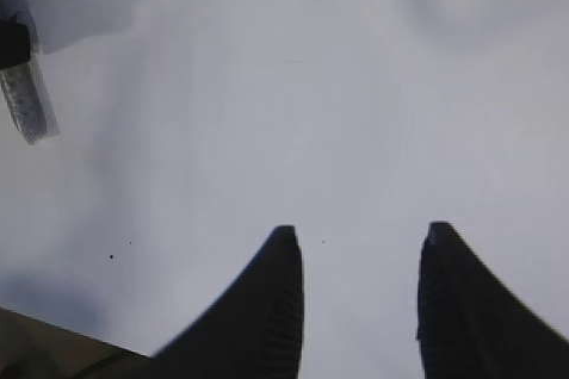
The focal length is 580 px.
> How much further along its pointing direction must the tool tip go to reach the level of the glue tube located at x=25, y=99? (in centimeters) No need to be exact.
23
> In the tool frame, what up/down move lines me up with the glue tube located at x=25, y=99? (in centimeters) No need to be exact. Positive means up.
-6
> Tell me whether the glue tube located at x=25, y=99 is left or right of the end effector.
left
